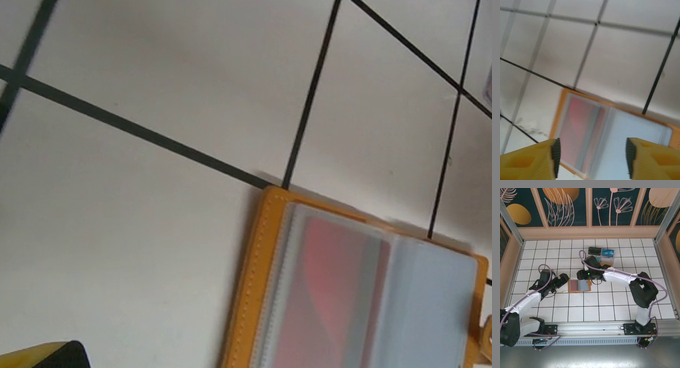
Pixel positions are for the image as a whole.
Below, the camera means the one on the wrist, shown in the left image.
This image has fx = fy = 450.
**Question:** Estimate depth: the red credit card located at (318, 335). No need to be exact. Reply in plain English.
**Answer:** From the viewpoint of this photo, the red credit card located at (318, 335) is 0.18 meters away.

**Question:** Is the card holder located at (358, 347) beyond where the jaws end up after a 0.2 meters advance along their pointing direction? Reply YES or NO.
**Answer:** NO

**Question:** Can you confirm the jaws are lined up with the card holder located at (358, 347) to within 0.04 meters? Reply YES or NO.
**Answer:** NO

